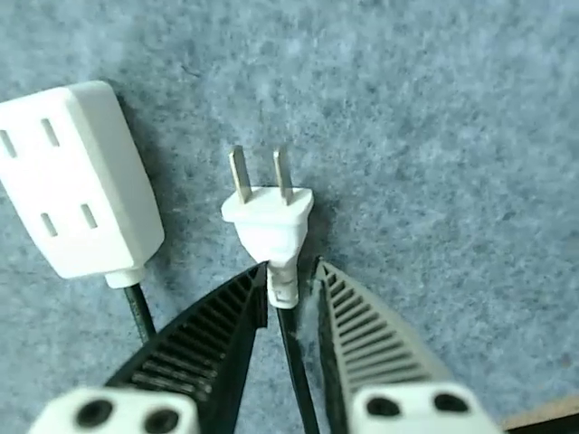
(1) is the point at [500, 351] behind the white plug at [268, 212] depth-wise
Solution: Yes.
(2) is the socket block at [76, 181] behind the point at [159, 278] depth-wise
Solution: No.
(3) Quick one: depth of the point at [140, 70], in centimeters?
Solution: 10.7 centimeters.
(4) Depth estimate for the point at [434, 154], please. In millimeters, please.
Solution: 112 millimeters.
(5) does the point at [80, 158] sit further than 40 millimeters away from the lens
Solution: Yes.
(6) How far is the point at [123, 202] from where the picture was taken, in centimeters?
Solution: 10.4 centimeters.
